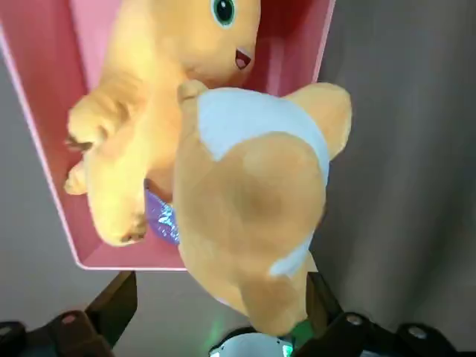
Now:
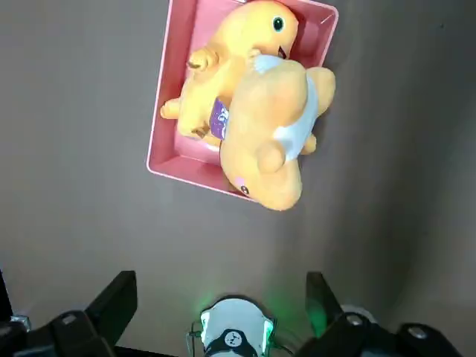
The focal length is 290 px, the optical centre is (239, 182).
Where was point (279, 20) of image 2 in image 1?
[224, 1]
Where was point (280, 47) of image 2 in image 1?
[238, 52]
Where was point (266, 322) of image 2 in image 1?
[285, 346]
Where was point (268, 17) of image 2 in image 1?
[203, 2]
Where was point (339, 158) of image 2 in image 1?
[347, 169]
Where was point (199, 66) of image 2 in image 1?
[91, 144]
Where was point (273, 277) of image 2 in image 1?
hidden
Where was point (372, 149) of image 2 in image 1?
[391, 150]
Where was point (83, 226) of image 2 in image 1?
[34, 309]
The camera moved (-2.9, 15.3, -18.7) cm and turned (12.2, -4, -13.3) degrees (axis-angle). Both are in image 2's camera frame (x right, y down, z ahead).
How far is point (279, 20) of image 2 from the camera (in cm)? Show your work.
In image 1: (224, 1)
Lens distortion: small
With the camera's turn undone = (224, 1) rotated by (-12.2, 4, 13.3) degrees = (276, 80)
Shift in y = 80 - 20 = 60 px
Pixels from centre = 80 - 182 = -102 px
Depth = (focal length * move down - pixels from centre * move ahead) / shift = (290 * 15.3 - (-102) * (-18.7)) / 60 = (4437 - 1907.4) / 60 = 2529.6 / 60 = 42.2 cm
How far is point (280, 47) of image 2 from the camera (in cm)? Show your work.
In image 1: (238, 52)
Lens distortion: small
With the camera's turn undone = (238, 52) rotated by (-12.2, 4, 13.3) degrees = (279, 125)
Shift in y = 125 - 47 = 78 px
Pixels from centre = 125 - 182 = -57 px
Depth = (focal length * move down - pixels from centre * move ahead) / shift = (290 * 15.3 - (-57) * (-18.7)) / 78 = (4437 - 1065.9) / 78 = 3371.1 / 78 = 43.2 cm
